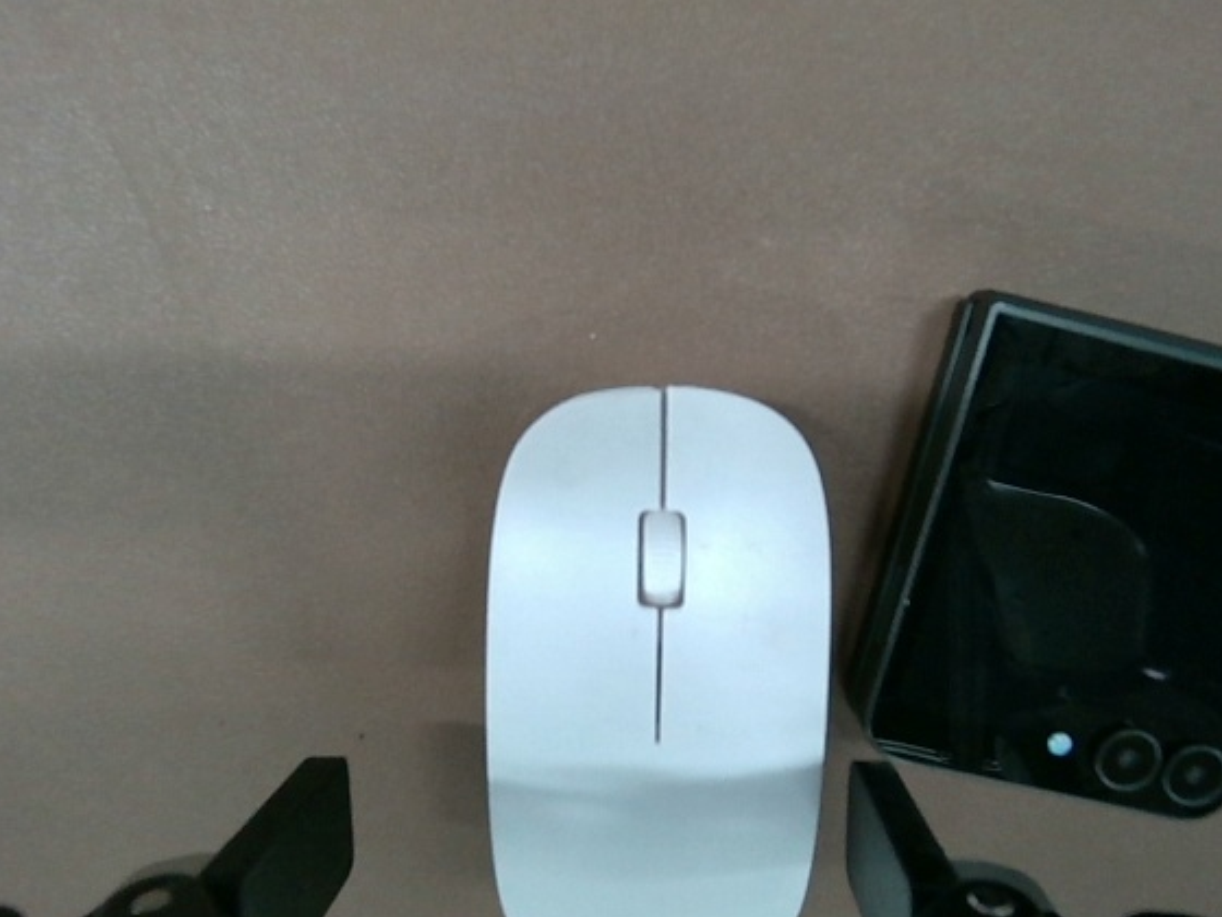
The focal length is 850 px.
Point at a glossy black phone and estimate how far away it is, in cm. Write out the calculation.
Position in the image: (1096, 551)
Endpoints: (1042, 787), (1168, 335)
Size in pixels = sqrt((1168 - 1042)^2 + (787 - 335)^2) = 469 px
Actual size ≈ 8.2 cm
Distance from the camera = focal length * actual size / size in pixels = 850 * 8.2 / 469 = 14.9 cm
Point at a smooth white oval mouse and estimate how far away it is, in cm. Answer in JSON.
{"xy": [657, 667], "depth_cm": 13.5}
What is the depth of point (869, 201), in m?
0.145
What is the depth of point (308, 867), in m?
0.134
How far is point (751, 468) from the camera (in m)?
0.135
